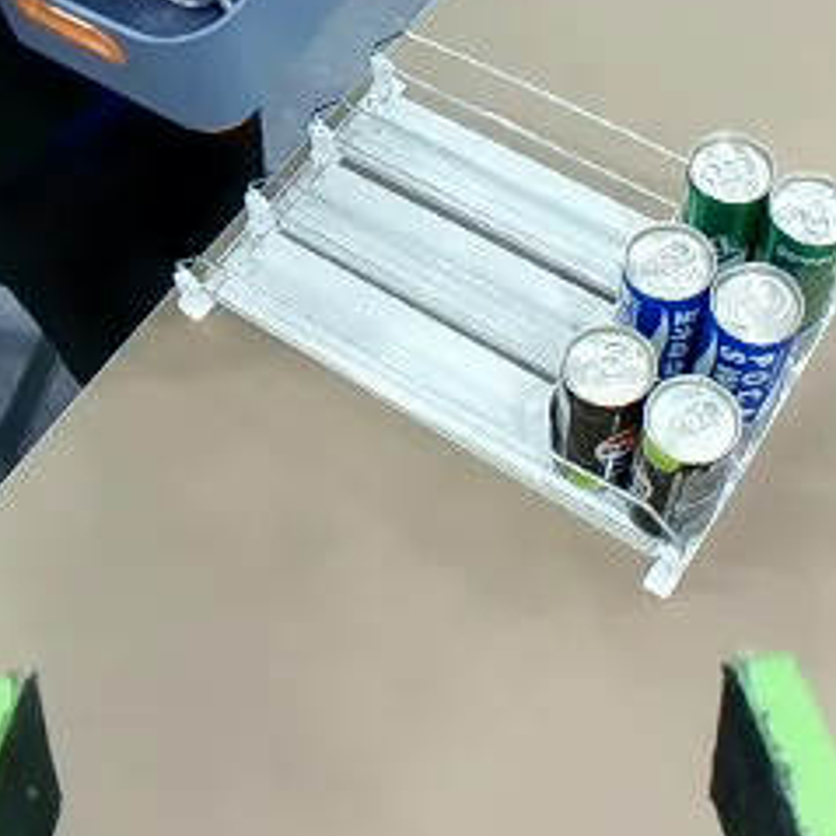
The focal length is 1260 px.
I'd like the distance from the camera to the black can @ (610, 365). roughly 66.3 centimeters
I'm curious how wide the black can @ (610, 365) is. roughly 4.9 centimeters
